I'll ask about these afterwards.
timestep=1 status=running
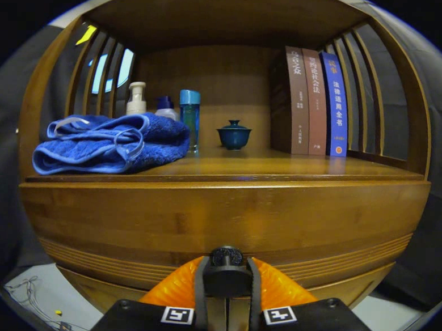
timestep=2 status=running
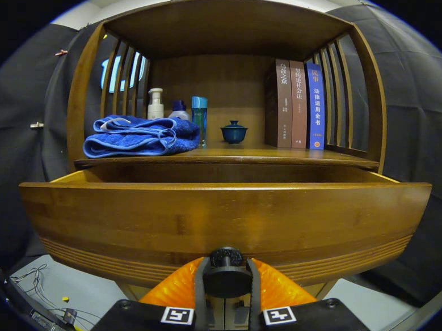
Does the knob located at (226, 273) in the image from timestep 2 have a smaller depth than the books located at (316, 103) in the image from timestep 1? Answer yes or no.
yes
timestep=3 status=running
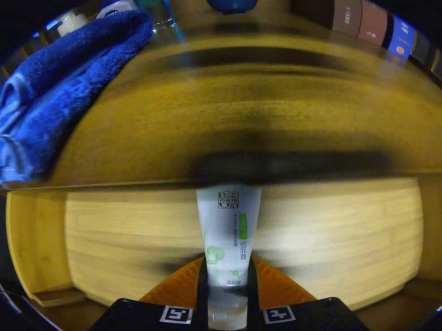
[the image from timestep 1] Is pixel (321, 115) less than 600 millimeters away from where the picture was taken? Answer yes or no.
yes
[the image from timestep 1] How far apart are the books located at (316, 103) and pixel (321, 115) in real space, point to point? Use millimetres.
27 millimeters
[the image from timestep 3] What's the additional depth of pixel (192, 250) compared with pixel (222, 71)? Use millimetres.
35 millimeters
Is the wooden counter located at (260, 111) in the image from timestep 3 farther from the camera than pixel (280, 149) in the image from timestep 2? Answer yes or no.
no
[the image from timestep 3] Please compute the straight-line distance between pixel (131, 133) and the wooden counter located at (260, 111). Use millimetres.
56 millimeters
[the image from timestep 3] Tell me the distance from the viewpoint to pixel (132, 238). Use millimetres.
127 millimeters
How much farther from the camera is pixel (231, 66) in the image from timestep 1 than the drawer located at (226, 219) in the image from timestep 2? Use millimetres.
307 millimeters
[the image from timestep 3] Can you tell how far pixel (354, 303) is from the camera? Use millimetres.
90 millimeters
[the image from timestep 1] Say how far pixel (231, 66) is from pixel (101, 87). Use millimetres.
329 millimeters
